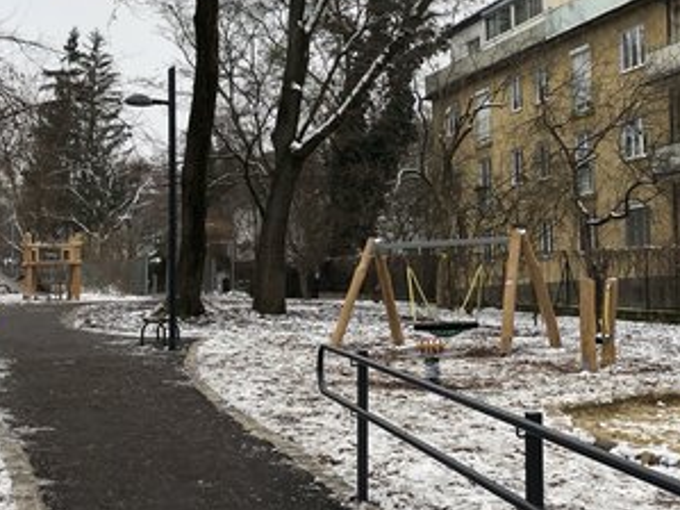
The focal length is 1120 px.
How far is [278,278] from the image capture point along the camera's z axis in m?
26.8

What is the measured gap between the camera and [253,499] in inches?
271

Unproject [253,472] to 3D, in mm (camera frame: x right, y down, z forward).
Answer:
(-575, 1457, 7732)

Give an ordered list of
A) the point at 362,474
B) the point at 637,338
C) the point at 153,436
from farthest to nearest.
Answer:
the point at 637,338 > the point at 153,436 > the point at 362,474

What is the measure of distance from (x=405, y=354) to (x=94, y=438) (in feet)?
28.0

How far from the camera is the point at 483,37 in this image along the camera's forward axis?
4635 cm

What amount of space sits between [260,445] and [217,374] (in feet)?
18.2

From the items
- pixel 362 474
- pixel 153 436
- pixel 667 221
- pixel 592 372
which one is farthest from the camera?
pixel 667 221

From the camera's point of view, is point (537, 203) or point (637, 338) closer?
point (637, 338)

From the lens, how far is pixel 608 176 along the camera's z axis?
33.1 meters

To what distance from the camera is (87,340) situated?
20127 mm

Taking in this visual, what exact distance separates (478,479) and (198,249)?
63.9 ft

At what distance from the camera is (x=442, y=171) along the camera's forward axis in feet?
103

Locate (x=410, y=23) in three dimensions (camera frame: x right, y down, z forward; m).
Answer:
(1.72, -5.65, 27.18)

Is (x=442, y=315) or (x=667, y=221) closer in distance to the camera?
(x=442, y=315)

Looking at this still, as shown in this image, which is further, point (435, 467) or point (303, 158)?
point (303, 158)

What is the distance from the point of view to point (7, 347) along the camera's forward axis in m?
18.6

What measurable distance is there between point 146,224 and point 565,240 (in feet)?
115

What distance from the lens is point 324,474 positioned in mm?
7626

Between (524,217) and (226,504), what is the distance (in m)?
22.9

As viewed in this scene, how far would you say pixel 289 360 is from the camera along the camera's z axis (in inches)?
628

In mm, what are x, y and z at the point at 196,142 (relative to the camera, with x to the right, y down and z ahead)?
(-2917, -2313, 23147)

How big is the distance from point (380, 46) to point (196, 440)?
20.9 meters
